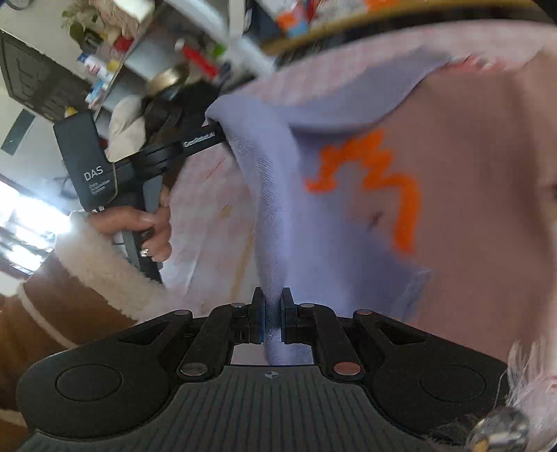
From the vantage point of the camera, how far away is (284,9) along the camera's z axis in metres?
0.339

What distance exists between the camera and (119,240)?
0.220 meters

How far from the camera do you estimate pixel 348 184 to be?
240mm

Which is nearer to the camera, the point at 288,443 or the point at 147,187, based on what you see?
the point at 288,443

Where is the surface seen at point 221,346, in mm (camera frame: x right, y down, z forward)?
(-13, 31, 66)

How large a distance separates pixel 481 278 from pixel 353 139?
188 millimetres

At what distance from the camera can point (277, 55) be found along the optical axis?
0.452m

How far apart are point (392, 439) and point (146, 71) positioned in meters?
0.932

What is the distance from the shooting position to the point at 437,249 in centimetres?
16.3

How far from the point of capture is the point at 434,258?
163 millimetres

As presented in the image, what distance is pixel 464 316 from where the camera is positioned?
0.132 metres

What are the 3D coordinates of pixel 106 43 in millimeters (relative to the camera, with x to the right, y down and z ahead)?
(-514, -594, 524)

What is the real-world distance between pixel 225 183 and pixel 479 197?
0.346 meters

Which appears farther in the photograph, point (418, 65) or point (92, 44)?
point (92, 44)

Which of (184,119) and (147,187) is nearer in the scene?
(147,187)

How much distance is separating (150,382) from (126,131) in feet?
2.508

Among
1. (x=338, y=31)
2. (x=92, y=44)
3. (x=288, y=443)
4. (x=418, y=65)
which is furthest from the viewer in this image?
(x=92, y=44)

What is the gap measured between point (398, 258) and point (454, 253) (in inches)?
1.78

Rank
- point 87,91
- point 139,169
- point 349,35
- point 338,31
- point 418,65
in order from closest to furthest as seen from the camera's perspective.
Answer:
point 139,169 < point 418,65 < point 338,31 < point 349,35 < point 87,91

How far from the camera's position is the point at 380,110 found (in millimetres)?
245

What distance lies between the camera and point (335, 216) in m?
0.233

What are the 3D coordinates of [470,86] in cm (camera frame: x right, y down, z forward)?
(21.2, -15.6, 18.1)

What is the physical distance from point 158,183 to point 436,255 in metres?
0.236
